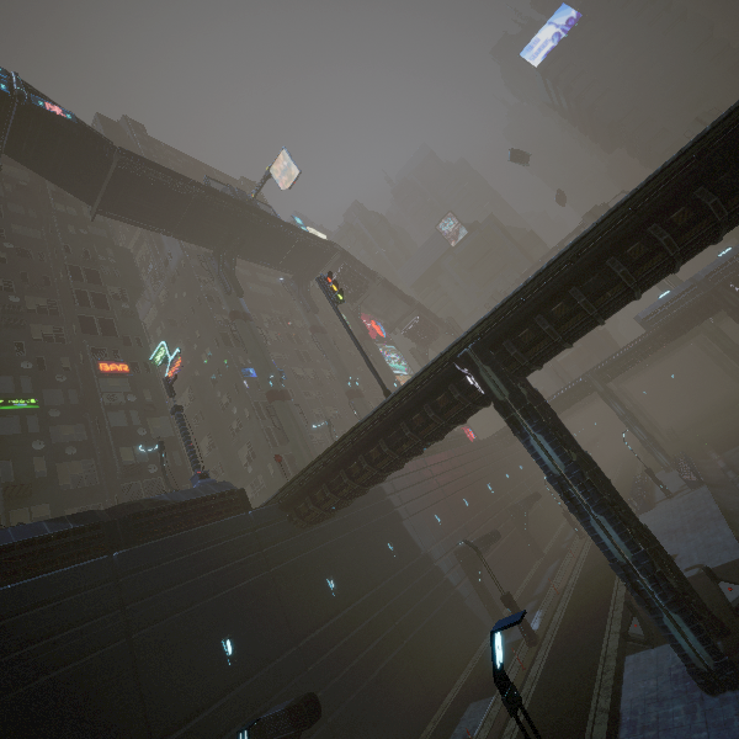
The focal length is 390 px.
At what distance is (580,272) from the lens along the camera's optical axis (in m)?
12.8

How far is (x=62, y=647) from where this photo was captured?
11807 millimetres

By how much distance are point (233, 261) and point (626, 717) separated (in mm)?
39960

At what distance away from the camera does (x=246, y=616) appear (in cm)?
1622

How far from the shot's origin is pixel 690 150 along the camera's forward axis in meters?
11.1

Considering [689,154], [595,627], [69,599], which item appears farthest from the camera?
[595,627]

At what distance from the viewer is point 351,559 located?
860 inches

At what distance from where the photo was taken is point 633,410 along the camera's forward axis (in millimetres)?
58221

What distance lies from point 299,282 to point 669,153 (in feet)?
200

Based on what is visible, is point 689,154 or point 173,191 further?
point 173,191

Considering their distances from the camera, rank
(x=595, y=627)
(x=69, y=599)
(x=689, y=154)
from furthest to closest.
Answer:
(x=595, y=627) → (x=69, y=599) → (x=689, y=154)

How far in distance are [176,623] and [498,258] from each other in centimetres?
7380

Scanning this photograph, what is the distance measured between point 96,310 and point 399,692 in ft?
112

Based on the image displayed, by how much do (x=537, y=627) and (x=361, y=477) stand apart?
14112 mm

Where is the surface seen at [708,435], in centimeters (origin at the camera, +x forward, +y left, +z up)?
(5332, -4480, -869)

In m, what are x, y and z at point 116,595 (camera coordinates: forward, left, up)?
(13.48, 8.72, -7.77)

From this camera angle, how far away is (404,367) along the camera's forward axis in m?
70.1

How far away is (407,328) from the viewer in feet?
189

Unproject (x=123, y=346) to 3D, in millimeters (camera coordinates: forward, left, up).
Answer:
(31952, 20257, 1883)

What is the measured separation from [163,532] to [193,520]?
4.84ft

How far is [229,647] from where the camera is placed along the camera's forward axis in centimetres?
1500

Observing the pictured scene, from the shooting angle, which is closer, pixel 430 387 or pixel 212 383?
pixel 430 387

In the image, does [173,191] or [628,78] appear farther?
[628,78]
